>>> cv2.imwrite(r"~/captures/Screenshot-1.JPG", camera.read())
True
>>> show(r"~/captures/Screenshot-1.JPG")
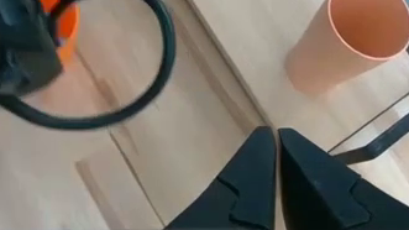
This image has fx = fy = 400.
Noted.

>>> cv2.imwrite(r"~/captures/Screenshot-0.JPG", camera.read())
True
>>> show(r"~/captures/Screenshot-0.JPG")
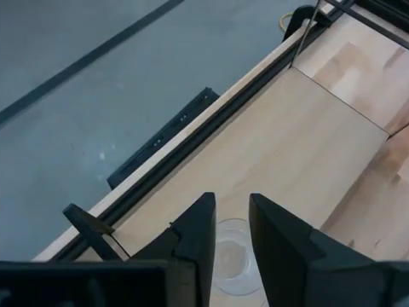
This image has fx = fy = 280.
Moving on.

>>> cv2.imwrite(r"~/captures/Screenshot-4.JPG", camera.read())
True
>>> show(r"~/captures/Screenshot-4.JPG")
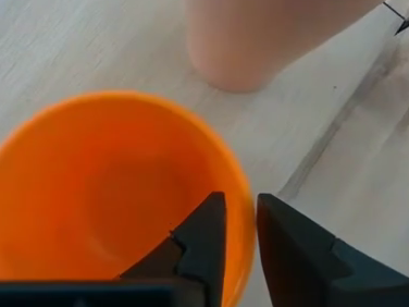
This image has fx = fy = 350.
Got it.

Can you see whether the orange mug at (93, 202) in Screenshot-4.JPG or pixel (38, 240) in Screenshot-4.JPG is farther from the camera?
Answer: the orange mug at (93, 202) in Screenshot-4.JPG
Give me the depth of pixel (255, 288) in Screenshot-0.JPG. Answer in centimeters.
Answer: ~33.5 cm
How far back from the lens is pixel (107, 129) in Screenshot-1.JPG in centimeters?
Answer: ~43.4 cm
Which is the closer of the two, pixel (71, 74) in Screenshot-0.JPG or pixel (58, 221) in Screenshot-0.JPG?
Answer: pixel (58, 221) in Screenshot-0.JPG
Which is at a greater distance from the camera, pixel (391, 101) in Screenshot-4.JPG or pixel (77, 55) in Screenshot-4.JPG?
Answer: pixel (391, 101) in Screenshot-4.JPG
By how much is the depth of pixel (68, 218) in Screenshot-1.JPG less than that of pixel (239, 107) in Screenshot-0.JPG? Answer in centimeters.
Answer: 7.4 cm
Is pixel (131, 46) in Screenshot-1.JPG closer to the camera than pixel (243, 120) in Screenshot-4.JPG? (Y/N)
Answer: N
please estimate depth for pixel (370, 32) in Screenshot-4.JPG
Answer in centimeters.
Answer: ~21.6 cm
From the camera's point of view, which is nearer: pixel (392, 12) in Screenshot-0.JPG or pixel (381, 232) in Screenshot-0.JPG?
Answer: pixel (381, 232) in Screenshot-0.JPG
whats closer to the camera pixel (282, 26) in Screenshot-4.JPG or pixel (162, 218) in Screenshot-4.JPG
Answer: pixel (282, 26) in Screenshot-4.JPG
